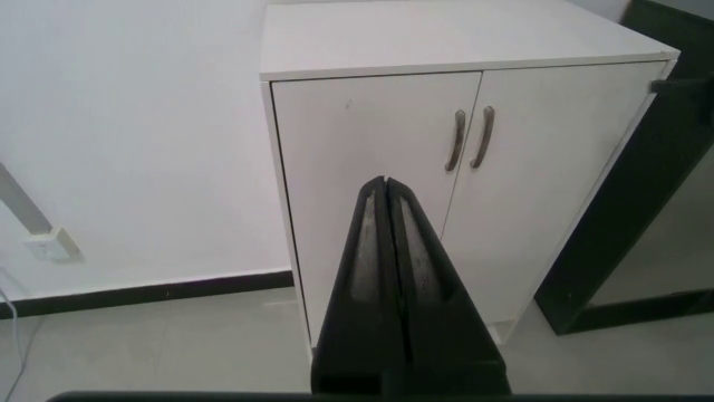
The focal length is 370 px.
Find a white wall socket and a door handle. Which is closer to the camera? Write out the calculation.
White wall socket: at (50, 246), depth ~ 76.2 cm
Door handle: at (460, 116), depth ~ 41.7 cm
Compare the depths: 41.7 < 76.2
Answer: door handle
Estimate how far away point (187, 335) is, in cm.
89.6
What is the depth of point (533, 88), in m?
0.414
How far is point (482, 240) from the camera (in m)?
0.591
